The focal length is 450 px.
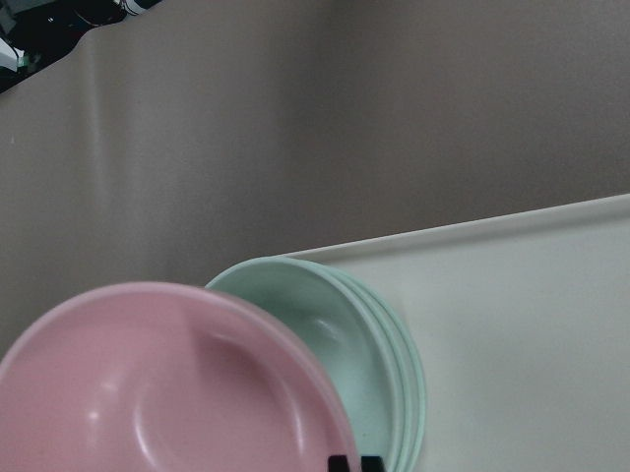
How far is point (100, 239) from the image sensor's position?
0.431 metres

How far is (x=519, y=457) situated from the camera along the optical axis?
23.8cm

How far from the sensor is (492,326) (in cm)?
25.6

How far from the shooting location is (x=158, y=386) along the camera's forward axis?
0.655 ft

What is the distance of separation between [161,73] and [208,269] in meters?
0.202

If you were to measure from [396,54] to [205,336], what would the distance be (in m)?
0.231

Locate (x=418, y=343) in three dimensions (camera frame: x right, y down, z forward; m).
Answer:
(0.062, 0.066, 0.273)

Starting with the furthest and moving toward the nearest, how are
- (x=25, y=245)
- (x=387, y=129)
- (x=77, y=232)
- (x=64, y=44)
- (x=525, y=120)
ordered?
(x=64, y=44), (x=25, y=245), (x=77, y=232), (x=387, y=129), (x=525, y=120)

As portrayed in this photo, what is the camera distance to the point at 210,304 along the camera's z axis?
0.184 metres

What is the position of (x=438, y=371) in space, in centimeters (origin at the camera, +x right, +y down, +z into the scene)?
(7.1, 8.0, 26.5)

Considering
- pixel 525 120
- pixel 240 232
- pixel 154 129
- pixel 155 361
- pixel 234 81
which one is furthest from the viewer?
pixel 154 129

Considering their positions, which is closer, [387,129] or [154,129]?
[387,129]

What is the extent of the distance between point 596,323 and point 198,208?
29.0 centimetres

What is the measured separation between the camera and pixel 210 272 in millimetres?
360

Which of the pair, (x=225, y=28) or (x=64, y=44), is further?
(x=64, y=44)

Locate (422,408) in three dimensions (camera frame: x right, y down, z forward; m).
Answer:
(0.061, 0.099, 0.260)

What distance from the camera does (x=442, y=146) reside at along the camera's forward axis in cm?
28.8

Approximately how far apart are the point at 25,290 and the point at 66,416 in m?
0.350

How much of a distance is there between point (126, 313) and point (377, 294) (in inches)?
6.06

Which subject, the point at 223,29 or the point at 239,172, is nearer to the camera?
the point at 239,172

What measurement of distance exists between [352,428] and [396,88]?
0.727 feet

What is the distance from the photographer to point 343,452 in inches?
6.88

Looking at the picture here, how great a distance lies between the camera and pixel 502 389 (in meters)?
0.248
